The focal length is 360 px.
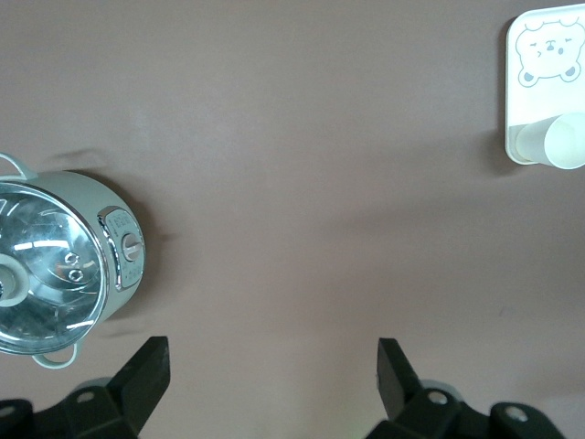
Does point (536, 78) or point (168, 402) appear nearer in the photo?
point (536, 78)

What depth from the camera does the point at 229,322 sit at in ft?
2.050

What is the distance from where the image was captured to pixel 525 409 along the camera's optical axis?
0.313 ft

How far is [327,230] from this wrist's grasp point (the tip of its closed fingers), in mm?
432

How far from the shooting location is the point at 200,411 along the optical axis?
663 millimetres

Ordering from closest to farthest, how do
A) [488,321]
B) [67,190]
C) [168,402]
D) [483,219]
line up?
[67,190], [483,219], [488,321], [168,402]

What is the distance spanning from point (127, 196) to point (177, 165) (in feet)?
0.327

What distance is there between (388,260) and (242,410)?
39.2 cm

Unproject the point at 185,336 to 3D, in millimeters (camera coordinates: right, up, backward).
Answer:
(-197, -201, -632)

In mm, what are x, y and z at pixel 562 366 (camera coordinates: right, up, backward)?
(486, -259, -639)

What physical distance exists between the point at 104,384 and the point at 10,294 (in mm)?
429

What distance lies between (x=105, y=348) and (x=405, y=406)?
2.215 feet

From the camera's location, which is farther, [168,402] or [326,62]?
[168,402]

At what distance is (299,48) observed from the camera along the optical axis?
53.0cm

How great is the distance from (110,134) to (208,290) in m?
0.299

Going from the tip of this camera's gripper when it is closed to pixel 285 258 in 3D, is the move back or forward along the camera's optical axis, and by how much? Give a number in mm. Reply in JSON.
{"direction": "forward", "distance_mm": 435}

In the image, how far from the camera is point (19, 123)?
21.84 inches

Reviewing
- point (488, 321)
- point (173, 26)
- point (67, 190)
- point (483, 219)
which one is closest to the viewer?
point (67, 190)

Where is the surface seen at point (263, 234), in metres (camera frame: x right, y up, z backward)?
(-0.053, -0.018, -0.591)

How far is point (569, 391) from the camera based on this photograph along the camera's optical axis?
2.131 ft

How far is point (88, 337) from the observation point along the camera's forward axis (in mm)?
636

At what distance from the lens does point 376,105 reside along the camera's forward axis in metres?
0.547

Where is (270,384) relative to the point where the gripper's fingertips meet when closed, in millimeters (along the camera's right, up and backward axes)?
(-36, -234, -486)

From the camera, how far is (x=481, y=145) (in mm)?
559

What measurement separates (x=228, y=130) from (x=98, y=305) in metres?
0.316

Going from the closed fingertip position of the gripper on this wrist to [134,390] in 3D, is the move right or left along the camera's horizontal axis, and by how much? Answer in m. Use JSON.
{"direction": "left", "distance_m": 0.044}
